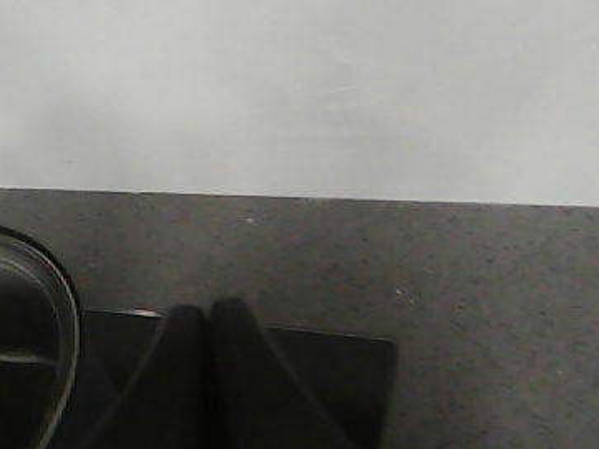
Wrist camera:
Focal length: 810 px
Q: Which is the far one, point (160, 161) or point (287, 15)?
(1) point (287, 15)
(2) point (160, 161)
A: (2)
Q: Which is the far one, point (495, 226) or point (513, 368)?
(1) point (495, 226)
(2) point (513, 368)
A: (1)
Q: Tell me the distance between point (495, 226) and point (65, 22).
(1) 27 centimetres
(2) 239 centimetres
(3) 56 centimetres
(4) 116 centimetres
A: (1)
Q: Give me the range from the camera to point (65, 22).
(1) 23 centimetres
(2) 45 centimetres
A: (2)
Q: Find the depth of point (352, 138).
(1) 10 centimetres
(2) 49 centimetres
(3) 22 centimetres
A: (2)
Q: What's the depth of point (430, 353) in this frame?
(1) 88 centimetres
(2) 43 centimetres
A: (2)
